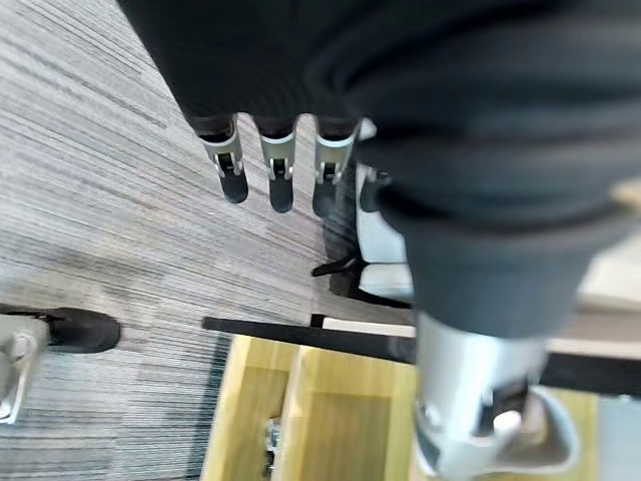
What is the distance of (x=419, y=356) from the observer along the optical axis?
8.1 centimetres

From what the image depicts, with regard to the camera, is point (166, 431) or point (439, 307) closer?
point (439, 307)

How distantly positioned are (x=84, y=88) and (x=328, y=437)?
0.677 m

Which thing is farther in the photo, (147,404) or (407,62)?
(147,404)

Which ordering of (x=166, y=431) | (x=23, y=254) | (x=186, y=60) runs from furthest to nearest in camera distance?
(x=166, y=431)
(x=23, y=254)
(x=186, y=60)

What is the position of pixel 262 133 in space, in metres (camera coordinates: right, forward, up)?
(-0.031, 0.151, 0.061)

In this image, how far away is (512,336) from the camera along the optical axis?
57 mm

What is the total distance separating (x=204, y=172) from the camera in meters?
0.645

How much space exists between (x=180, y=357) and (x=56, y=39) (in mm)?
574

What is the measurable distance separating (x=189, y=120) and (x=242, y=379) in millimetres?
532

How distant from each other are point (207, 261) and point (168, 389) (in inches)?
9.63

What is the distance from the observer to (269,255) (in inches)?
28.76

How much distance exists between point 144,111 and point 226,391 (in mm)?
530

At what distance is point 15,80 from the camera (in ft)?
1.515

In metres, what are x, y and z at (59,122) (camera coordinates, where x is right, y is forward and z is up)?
(-0.428, 0.495, 0.219)

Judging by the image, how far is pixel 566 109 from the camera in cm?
3.8

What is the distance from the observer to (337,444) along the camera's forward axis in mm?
437

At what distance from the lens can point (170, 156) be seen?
0.603 metres

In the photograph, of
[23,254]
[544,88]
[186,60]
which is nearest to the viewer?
[544,88]

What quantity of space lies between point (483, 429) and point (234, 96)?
11.4 cm

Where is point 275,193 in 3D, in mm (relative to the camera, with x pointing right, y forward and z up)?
(-32, 191, 40)

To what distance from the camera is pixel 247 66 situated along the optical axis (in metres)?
0.063

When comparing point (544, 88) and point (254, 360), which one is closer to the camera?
point (544, 88)
